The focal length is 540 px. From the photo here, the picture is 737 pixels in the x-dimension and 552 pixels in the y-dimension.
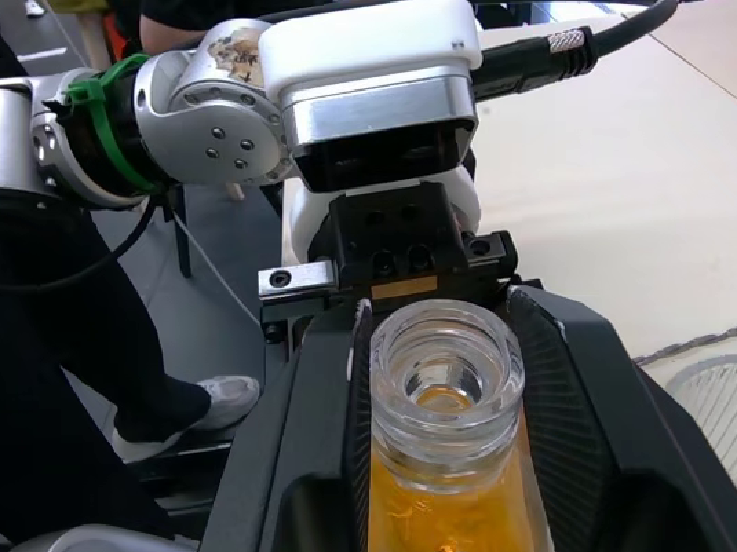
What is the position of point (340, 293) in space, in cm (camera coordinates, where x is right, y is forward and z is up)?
(-0.7, 15.0, -0.5)

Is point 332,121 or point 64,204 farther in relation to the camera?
point 64,204

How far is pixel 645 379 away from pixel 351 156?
0.248 feet

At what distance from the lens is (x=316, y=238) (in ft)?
0.573

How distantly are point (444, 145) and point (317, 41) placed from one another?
0.035 m

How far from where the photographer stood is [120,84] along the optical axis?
0.236 m

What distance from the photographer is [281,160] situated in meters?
0.234

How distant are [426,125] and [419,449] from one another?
6.2 centimetres

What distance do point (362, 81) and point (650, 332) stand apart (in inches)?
9.66

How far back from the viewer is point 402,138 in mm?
113

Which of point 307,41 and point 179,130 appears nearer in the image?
point 307,41

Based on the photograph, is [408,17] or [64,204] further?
[64,204]

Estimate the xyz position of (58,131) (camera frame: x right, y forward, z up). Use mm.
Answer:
(-135, 241, 63)

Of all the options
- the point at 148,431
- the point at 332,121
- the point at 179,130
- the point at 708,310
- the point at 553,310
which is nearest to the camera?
the point at 553,310

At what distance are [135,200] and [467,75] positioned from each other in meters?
0.213

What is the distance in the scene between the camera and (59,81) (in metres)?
0.250

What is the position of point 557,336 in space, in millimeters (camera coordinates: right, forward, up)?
(26, 74, -8)

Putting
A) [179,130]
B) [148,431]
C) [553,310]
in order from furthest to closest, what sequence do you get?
1. [148,431]
2. [179,130]
3. [553,310]

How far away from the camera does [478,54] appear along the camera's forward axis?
0.110 meters

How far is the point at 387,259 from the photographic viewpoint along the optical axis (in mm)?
148

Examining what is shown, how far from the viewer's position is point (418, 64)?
0.109 meters

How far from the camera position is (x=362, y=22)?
0.358 ft

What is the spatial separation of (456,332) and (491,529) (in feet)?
0.130
